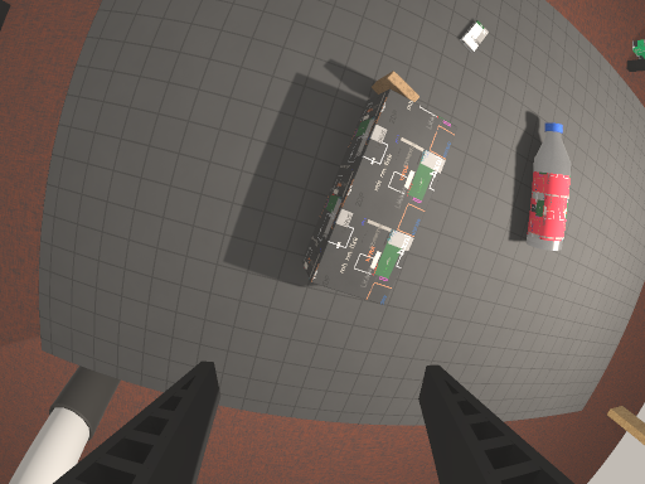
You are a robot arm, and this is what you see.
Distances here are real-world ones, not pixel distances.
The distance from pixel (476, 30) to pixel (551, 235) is 32.1 cm.
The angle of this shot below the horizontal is 72 degrees.
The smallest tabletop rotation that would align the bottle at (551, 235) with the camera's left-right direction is 89 degrees.
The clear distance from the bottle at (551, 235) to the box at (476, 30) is 15.7 cm.
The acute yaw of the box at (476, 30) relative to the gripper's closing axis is 53 degrees.
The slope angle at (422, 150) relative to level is 0 degrees.
